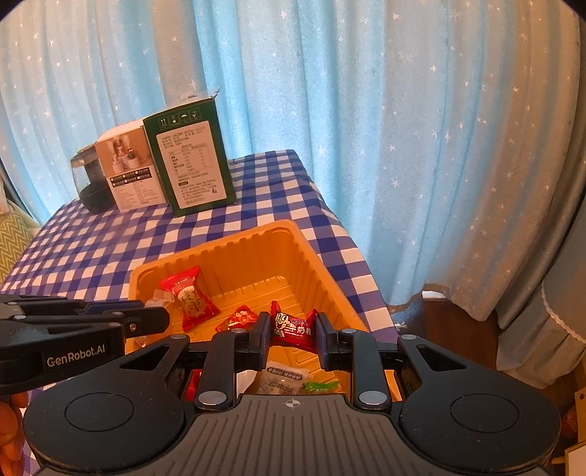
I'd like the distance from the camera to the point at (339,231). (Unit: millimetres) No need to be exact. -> roughly 413 mm
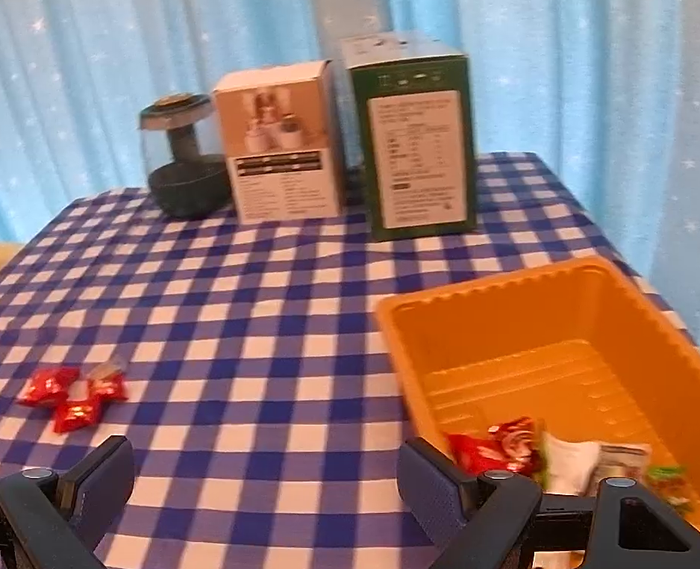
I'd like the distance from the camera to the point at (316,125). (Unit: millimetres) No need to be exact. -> roughly 655 mm
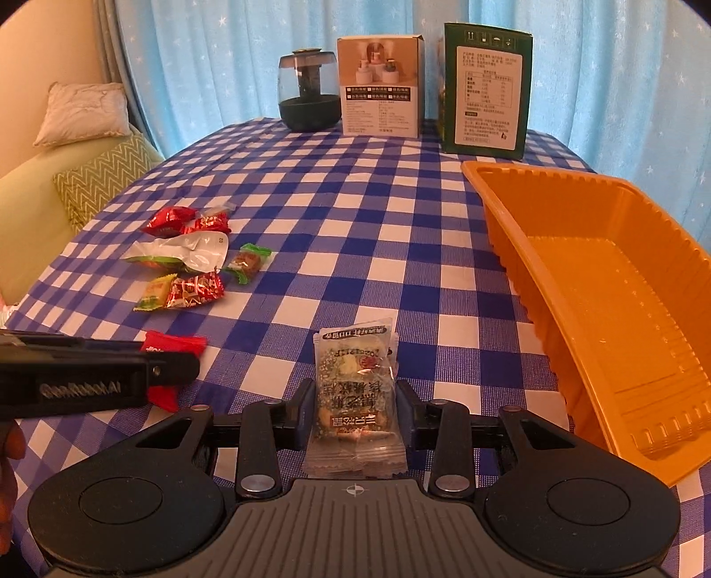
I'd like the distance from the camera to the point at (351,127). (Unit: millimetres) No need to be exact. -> roughly 523 mm
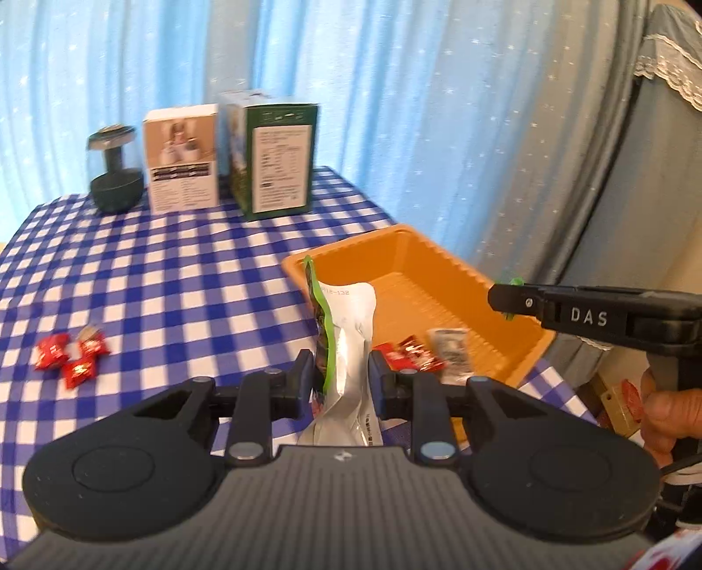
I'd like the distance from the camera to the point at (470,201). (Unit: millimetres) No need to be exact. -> roughly 1032 mm
